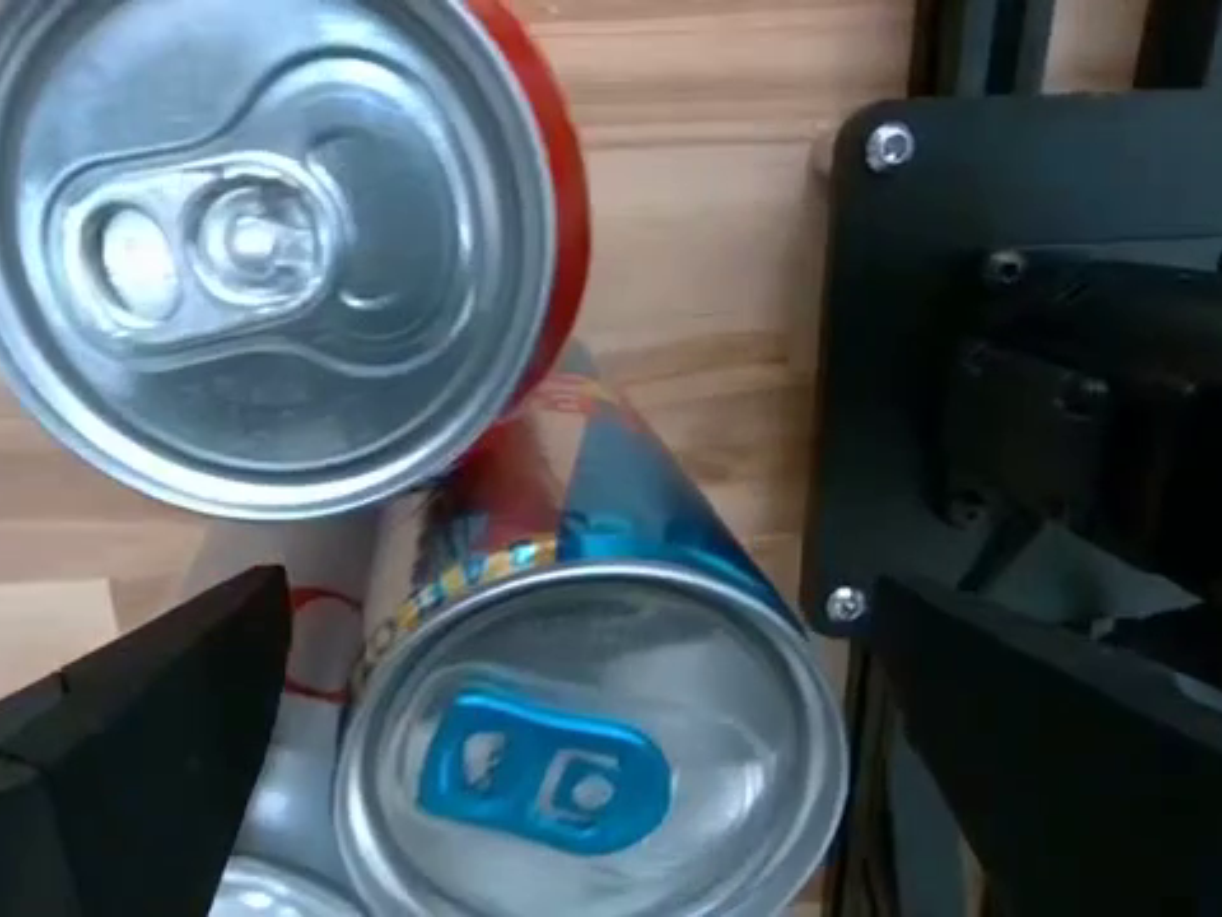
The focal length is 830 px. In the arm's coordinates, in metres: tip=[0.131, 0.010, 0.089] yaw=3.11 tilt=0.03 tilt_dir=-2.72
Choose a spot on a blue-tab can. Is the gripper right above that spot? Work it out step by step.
Blue-tab can: pixel (574, 742)
Going straight down, the gripper lands at: (604, 599)
Offset right in the image ≈ -0.007 m
Offset up in the image ≈ 0.000 m
Image right, in the arm's axes = (cos(yaw), sin(yaw)) = (cos(3.11), sin(3.11)) = (-1.000, 0.032)
Image up, in the arm's axes = (-sin(yaw), cos(yaw)) = (-0.032, -1.000)
Move = offset right × image right + offset up × image up = -0.007 × (-1.000, 0.032) + 0.000 × (-0.032, -1.000) = (0.007, 0.000) m
Target = tip + move = (0.131, 0.010) + (0.007, 0.000) = (0.138, 0.010) m
Length of the move = √(0.007² + 0.000²) = 0.007 m
Lined up (within 0.02 m)? 0.007 < 0.02, so yes
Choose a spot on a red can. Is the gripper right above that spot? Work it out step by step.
Red can: pixel (268, 243)
Going straight down, the gripper lands at: (604, 599)
Offset right in the image ≈ -0.035 m
Offset up in the image ≈ 0.047 m
Image right, in the arm's axes = (cos(yaw), sin(yaw)) = (cos(3.11), sin(3.11)) = (-1.000, 0.032)
Image up, in the arm's axes = (-sin(yaw), cos(yaw)) = (-0.032, -1.000)
Move = offset right × image right + offset up × image up = -0.035 × (-1.000, 0.032) + 0.047 × (-0.032, -1.000) = (0.033, -0.048) m
Target = tip + move = (0.131, 0.010) + (0.033, -0.048) = (0.164, -0.038) m
Length of the move = √(0.033² + (-0.048)²) = 0.058 m
Lined up (within 0.02 m)? 0.058 ≥ 0.02, so no
